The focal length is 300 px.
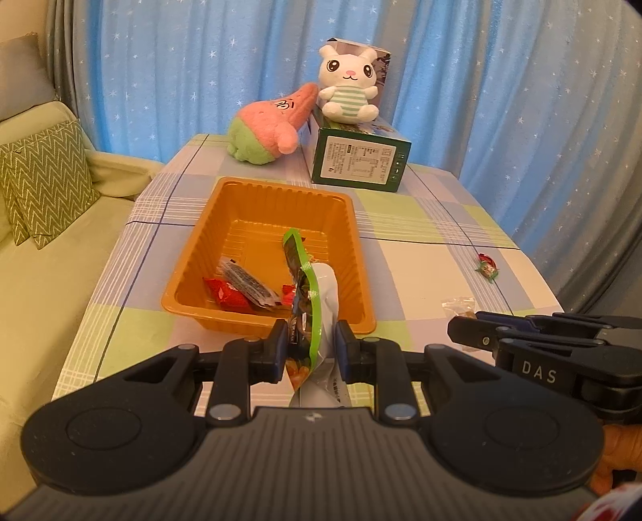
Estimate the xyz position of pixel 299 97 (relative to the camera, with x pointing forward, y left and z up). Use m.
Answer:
(0.647, 0.034, 0.371)

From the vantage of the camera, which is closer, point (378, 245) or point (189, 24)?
point (378, 245)

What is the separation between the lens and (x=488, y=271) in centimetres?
48.8

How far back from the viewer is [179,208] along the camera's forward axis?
48.7 cm

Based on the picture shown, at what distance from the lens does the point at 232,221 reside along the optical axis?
48.1cm

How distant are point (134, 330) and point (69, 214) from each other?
934 millimetres

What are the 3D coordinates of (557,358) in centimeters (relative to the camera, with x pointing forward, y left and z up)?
(9.6, -11.0, -4.7)

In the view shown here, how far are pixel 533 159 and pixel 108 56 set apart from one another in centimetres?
168.2

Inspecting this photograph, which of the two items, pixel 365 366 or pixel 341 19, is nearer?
pixel 365 366

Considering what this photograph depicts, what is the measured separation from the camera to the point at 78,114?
944 mm

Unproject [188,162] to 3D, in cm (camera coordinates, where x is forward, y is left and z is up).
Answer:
(62.3, 28.5, 20.9)

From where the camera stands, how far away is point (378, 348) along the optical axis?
0.095 metres

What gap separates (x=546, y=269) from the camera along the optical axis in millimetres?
1054

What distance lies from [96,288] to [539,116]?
1.214 meters

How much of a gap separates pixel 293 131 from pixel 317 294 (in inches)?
21.77

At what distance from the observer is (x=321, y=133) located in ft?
1.858

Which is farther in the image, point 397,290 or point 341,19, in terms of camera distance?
point 341,19

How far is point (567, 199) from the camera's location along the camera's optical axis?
868 millimetres

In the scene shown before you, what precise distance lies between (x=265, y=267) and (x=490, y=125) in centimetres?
89.5

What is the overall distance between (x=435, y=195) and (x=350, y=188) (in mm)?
235

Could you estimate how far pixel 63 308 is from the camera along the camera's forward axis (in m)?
0.624

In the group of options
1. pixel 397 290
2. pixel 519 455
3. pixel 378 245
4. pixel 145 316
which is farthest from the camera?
pixel 378 245

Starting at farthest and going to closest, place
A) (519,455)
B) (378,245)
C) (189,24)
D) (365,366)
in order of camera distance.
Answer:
(189,24), (378,245), (365,366), (519,455)
